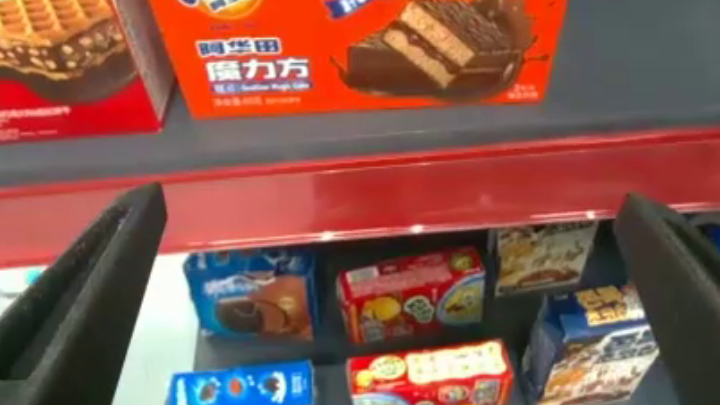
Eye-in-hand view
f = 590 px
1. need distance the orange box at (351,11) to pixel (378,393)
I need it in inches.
13.0 in.
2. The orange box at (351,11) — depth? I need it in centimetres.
22.6 cm.
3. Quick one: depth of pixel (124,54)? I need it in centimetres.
24.2 cm.
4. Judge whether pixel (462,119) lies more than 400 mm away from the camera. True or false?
False.
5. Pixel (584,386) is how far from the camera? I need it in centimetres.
48.5 cm.
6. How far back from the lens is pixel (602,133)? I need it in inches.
9.4 in.
